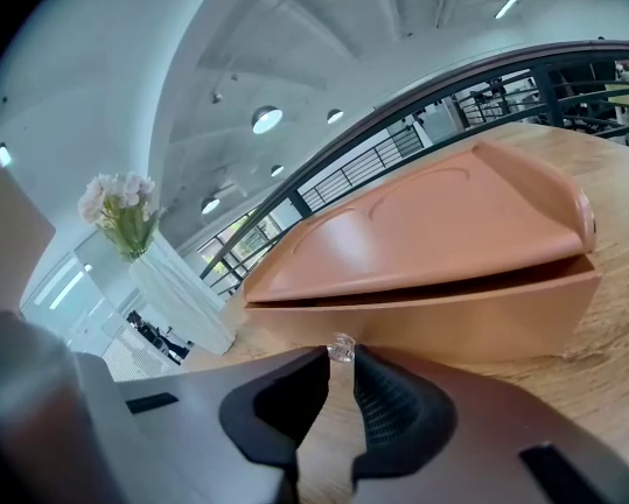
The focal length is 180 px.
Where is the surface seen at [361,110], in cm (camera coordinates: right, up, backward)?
(136.8, 464.8, -476.5)

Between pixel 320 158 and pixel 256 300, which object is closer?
pixel 256 300

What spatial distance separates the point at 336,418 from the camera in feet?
0.317

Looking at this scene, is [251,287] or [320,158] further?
[320,158]

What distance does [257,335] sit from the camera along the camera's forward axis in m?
0.270

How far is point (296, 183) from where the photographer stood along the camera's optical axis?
94.6 centimetres

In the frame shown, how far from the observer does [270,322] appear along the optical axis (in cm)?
16.5

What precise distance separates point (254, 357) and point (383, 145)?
6.602 meters

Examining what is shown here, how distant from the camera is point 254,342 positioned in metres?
0.256

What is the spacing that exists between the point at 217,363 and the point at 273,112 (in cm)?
331.0

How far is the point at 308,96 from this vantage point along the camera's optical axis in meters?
4.049

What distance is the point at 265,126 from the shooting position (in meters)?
2.690

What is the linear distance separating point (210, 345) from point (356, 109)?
666.4cm

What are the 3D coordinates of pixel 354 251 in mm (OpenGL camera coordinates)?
(28, 0, -125)

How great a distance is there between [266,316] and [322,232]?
0.334 feet

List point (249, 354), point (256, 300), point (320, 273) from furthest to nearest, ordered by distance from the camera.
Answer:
point (249, 354)
point (256, 300)
point (320, 273)

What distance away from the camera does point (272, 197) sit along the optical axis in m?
1.075

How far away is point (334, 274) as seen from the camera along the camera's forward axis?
0.387 ft

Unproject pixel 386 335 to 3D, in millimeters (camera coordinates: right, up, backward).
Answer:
(44, -53, -99)

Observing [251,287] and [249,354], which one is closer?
[251,287]

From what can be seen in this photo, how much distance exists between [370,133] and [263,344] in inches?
31.78

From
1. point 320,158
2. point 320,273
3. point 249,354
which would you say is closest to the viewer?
point 320,273

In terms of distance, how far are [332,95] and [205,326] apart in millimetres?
6074
